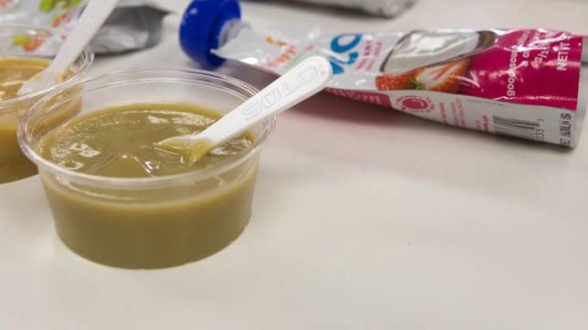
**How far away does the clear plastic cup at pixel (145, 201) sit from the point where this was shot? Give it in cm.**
31.8 centimeters.

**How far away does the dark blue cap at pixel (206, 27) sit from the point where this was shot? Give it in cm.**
42.9 centimeters.

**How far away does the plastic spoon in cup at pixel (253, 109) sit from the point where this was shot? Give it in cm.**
34.0 centimeters.

